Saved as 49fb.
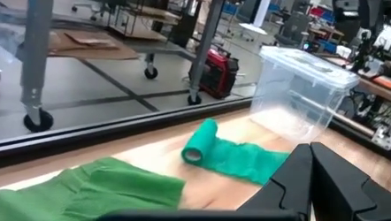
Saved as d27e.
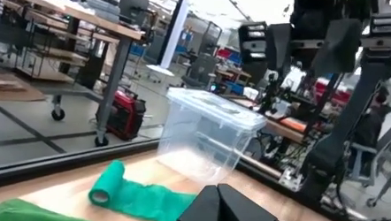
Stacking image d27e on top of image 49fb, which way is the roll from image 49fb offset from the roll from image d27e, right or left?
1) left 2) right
2
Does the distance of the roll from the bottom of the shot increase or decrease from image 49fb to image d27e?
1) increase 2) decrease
2
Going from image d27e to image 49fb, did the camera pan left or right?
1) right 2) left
2
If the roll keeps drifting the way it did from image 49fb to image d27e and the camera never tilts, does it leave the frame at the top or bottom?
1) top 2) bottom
2
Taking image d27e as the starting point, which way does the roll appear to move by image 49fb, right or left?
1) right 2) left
1
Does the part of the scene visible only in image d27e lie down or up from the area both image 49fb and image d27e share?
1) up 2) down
1
